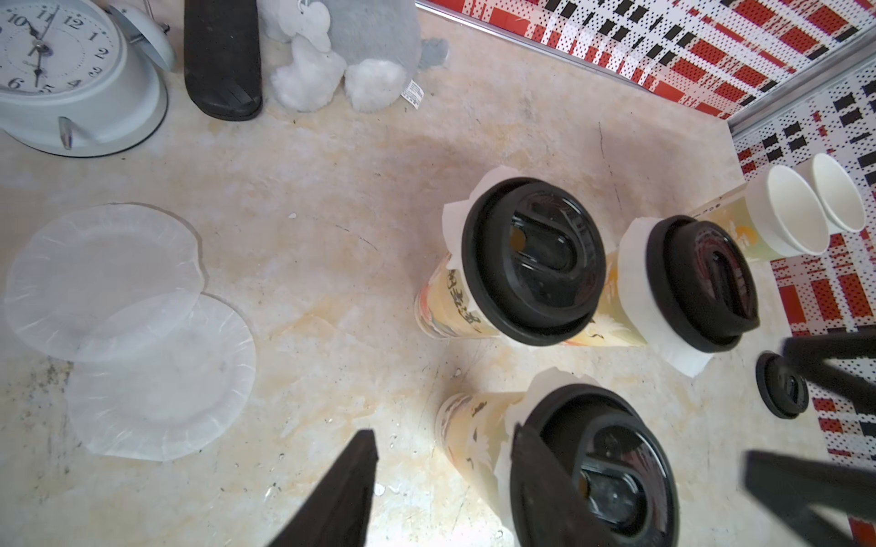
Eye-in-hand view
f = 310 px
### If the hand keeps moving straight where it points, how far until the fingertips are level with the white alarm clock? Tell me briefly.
19.5 centimetres forward.

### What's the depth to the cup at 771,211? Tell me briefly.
Roughly 28.4 centimetres from the viewpoint.

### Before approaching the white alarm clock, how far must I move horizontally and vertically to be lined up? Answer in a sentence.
Move 26.5 centimetres to the left and 9.4 centimetres up to align with the white alarm clock.

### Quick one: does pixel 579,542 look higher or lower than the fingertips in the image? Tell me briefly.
In the image, pixel 579,542 appears lower than the fingertips.

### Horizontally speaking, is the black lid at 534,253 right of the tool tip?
Yes

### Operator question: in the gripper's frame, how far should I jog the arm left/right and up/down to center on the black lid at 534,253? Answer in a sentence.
It's 4.7 centimetres to the right and 2.3 centimetres up in the gripper's frame.

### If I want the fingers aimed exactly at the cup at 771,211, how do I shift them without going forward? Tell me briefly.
Approximately 30.4 centimetres to the right and 0.5 centimetres up.

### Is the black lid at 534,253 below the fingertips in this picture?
No.

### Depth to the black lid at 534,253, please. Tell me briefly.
That's 16.0 centimetres.

